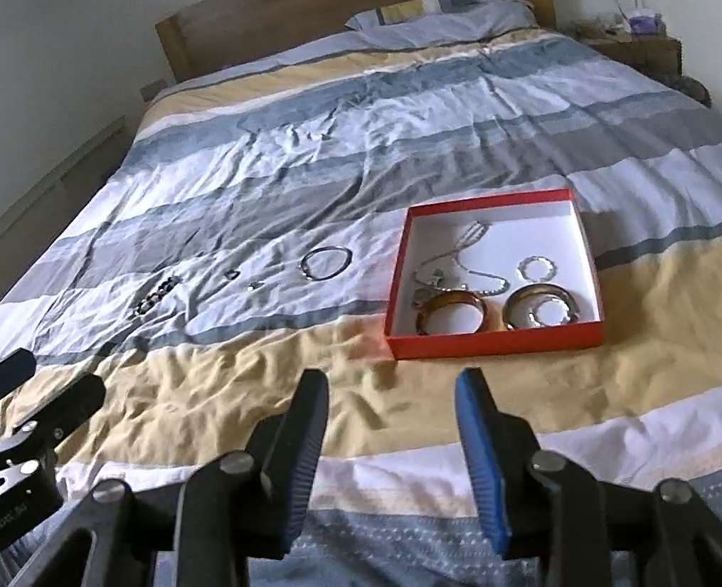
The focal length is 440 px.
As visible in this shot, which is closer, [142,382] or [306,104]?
[142,382]

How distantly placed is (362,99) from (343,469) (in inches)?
40.14

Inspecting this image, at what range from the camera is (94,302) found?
0.69m

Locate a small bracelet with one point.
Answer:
(539, 269)

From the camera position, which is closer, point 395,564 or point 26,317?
point 395,564

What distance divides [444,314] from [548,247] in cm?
14.8

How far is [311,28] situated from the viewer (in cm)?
169.9

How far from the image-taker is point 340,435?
0.37 m

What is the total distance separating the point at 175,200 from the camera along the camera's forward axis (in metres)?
0.93

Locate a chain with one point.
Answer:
(491, 282)

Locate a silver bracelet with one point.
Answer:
[326,262]

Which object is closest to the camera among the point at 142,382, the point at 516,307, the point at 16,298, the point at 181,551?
the point at 181,551

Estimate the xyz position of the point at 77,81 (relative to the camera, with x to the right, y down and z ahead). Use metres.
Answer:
(-1.469, -1.034, 1.684)

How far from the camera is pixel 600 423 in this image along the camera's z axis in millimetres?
297

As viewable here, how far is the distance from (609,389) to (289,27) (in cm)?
196.2

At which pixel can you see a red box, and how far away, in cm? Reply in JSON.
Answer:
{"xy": [495, 346], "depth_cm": 38.2}

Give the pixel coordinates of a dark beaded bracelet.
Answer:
(155, 297)

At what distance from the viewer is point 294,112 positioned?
1194 millimetres

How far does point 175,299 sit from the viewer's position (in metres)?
0.61

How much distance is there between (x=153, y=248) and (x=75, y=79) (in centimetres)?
170.6

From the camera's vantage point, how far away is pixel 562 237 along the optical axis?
0.47m

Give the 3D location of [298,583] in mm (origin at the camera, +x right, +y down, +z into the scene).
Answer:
(-49, 212, 267)
